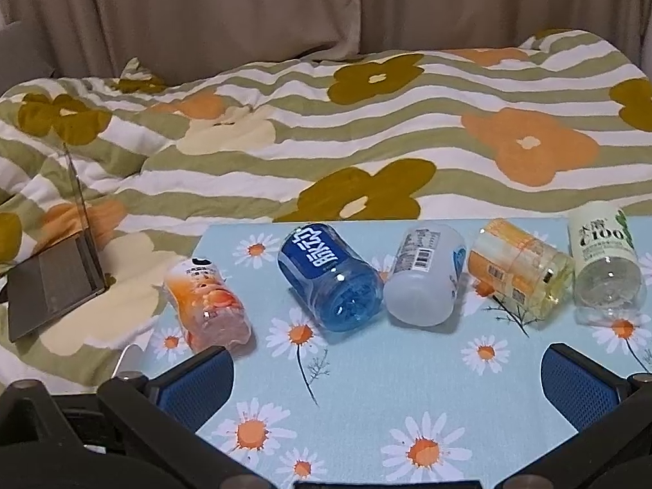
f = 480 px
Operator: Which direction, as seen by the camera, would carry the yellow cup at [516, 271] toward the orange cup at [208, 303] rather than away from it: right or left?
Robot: left
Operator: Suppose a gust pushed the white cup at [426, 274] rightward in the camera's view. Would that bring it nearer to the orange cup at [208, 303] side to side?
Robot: no
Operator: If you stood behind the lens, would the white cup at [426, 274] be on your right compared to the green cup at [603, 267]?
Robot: no
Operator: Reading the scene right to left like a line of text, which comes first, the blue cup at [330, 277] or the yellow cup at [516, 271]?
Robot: the yellow cup
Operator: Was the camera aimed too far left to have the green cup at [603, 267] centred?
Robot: yes
